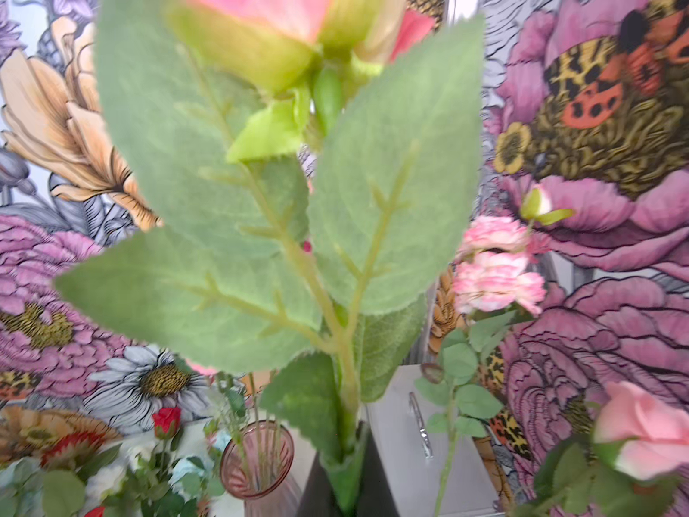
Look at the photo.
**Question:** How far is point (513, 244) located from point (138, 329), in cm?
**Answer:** 31.6

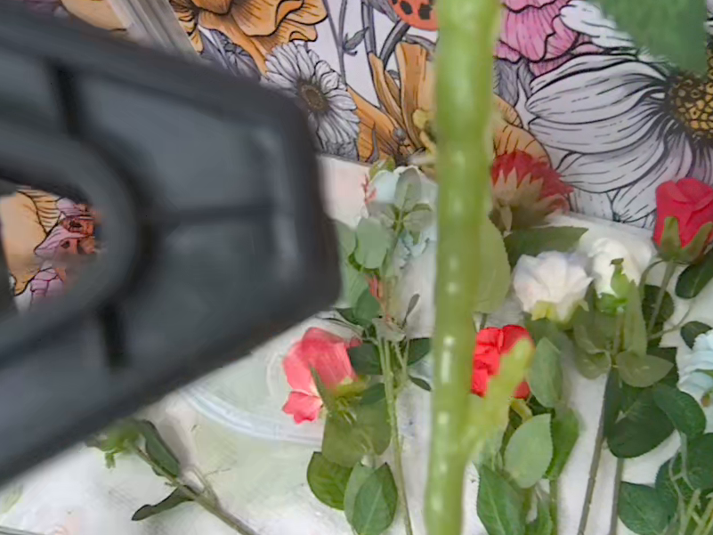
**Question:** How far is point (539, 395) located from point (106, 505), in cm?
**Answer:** 38.4

